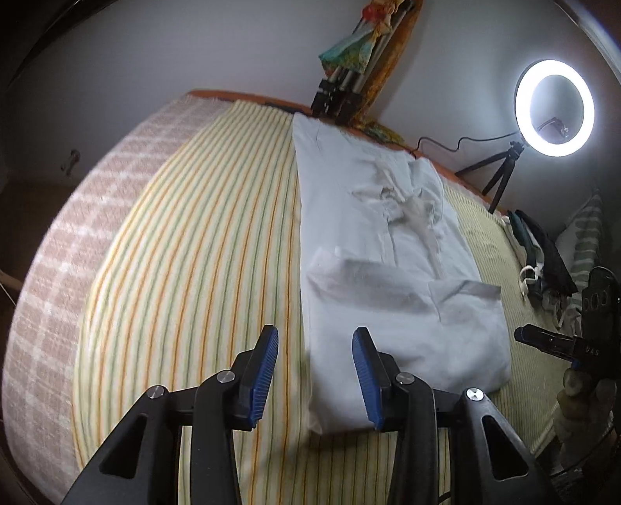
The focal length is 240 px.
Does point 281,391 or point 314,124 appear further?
point 314,124

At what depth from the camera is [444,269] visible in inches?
9.90

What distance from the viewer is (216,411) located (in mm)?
55

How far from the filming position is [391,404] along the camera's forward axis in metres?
0.064

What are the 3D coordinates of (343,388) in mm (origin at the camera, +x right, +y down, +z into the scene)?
(21, 85, 133)

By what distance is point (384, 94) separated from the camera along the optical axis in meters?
0.401

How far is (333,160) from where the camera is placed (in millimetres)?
300

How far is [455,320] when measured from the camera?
7.66 inches

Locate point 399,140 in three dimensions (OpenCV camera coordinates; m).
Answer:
(0.196, -0.252, 0.467)

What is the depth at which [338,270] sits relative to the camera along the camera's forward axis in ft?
0.595

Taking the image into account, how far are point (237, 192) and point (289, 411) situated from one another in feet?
0.638

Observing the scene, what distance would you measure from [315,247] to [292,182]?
90mm

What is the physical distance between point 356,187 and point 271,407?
24.6 centimetres

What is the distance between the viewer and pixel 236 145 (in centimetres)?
26.9

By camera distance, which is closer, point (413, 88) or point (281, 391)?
point (281, 391)

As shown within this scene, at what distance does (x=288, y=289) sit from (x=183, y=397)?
0.121 m

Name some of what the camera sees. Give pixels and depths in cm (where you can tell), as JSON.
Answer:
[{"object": "lit ring light", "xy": [554, 108]}, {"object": "striped bed cover", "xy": [193, 272], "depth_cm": 16.4}, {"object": "white garment", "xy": [373, 240], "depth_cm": 23.4}]

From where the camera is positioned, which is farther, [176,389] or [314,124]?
[314,124]
